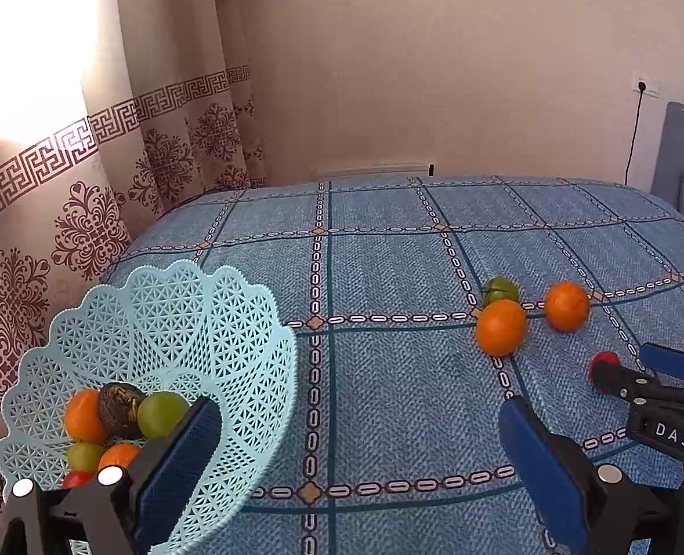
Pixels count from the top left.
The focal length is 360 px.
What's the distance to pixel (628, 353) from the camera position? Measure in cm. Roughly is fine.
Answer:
Roughly 21 cm.
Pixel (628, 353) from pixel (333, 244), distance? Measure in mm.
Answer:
Roughly 285 mm.
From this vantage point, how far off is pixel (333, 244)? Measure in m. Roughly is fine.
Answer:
Roughly 0.34 m.
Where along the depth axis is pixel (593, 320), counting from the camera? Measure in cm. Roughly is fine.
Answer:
Roughly 25 cm.
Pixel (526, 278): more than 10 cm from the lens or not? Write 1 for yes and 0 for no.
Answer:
1
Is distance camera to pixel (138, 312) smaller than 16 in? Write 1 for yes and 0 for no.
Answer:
1
